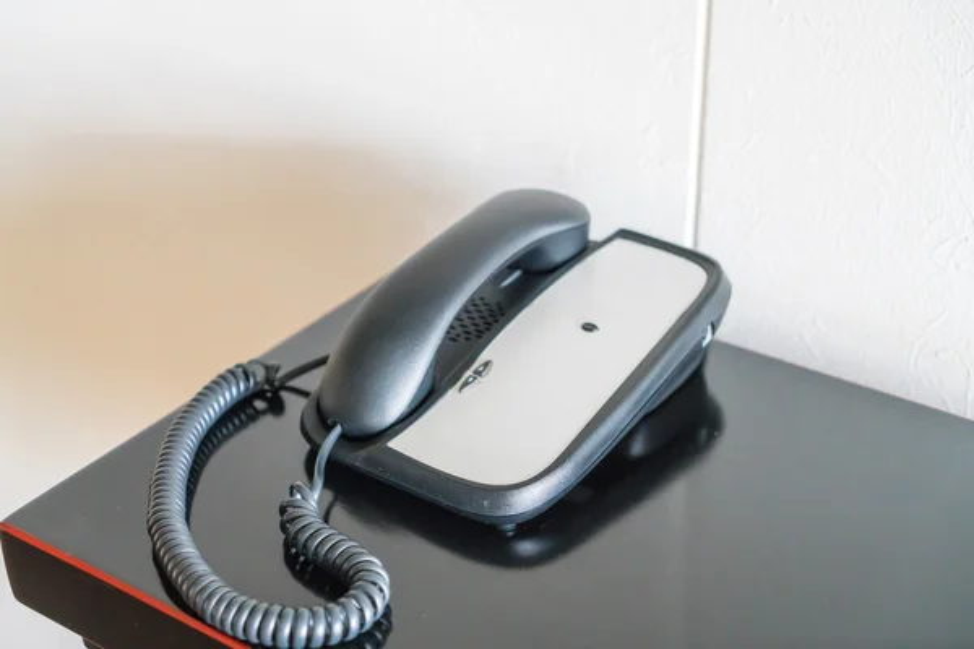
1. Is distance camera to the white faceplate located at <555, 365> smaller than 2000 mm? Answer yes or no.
yes
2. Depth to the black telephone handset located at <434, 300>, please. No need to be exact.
904 mm
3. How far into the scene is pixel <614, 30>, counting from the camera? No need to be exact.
1034 mm
